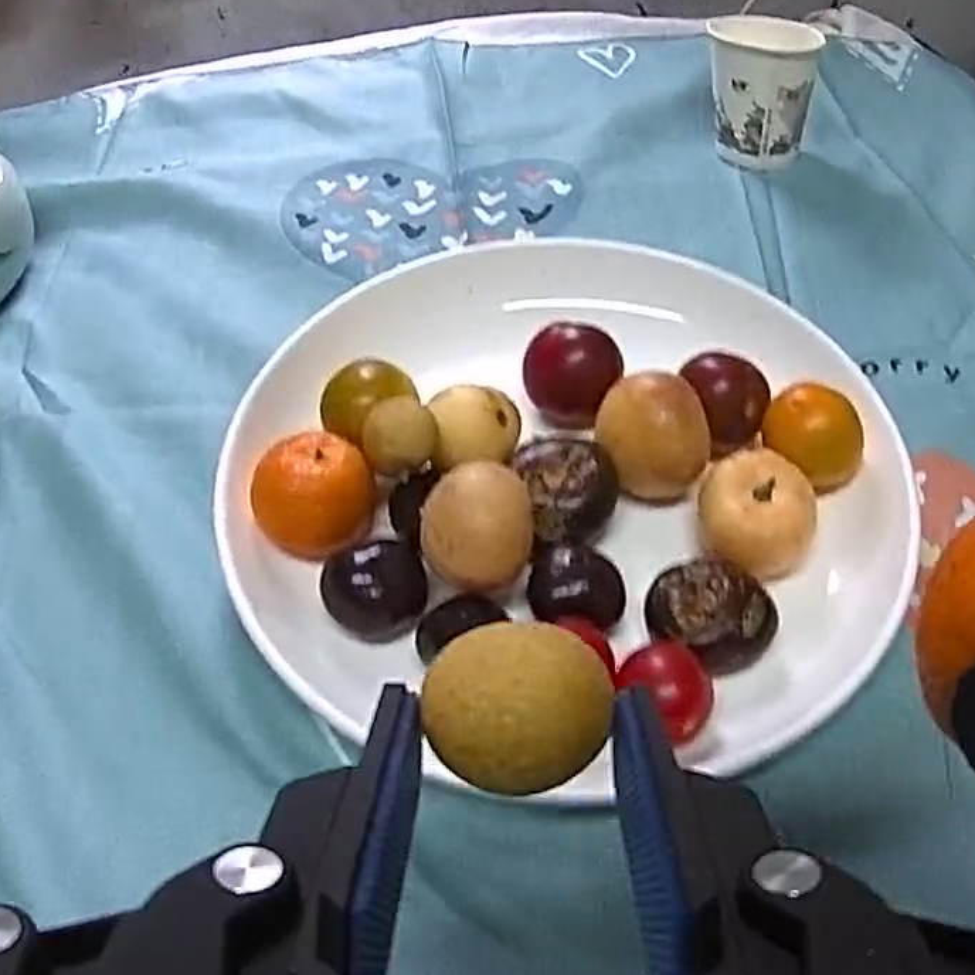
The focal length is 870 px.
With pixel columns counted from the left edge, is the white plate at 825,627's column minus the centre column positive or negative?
positive
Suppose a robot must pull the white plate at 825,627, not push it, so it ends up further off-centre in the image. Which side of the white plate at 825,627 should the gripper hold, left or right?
right
